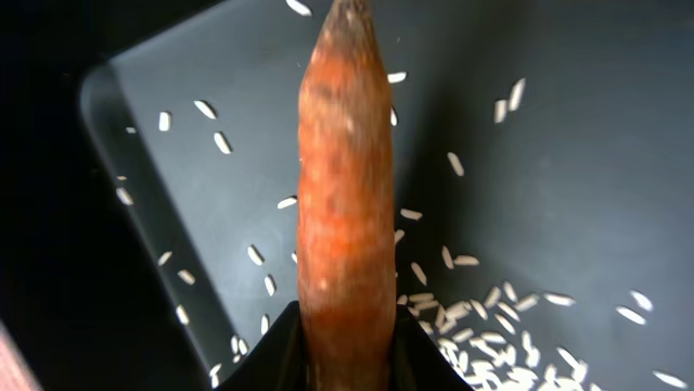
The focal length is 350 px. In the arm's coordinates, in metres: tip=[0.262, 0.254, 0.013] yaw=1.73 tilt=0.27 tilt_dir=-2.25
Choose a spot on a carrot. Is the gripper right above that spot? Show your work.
Carrot: pixel (345, 248)
Where the gripper would land: (344, 321)
Error right in the picture ~ 0.004 m
Error up in the picture ~ 0.029 m
Picture right, in the arm's axes = (cos(yaw), sin(yaw)) = (cos(1.73), sin(1.73)) = (-0.159, 0.987)
Picture up, in the arm's axes = (-sin(yaw), cos(yaw)) = (-0.987, -0.159)
Move = error right * picture right + error up * picture up = 0.004 * (-0.159, 0.987) + 0.029 * (-0.987, -0.159) = (-0.029, -0.001) m
Target = tip + move = (0.262, 0.254) + (-0.029, -0.001) = (0.233, 0.253) m
Length of the move = sqrt((-0.029)**2 + (-0.001)**2) = 0.029 m
Lined up (within 0.02 m)? 0.029 >= 0.02, so no
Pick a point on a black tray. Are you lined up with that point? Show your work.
Black tray: pixel (567, 210)
Where the gripper would land: (344, 321)
Error right in the picture ~ 0.057 m
Error up in the picture ~ 0.030 m
Picture right, in the arm's axes = (cos(yaw), sin(yaw)) = (cos(1.73), sin(1.73)) = (-0.159, 0.987)
Picture up, in the arm's axes = (-sin(yaw), cos(yaw)) = (-0.987, -0.159)
Move = error right * picture right + error up * picture up = 0.057 * (-0.159, 0.987) + 0.030 * (-0.987, -0.159) = (-0.039, 0.051) m
Target = tip + move = (0.262, 0.254) + (-0.039, 0.051) = (0.223, 0.305) m
Length of the move = sqrt((-0.039)**2 + 0.051**2) = 0.064 m
Lined up (within 0.02 m)? 0.064 >= 0.02, so no
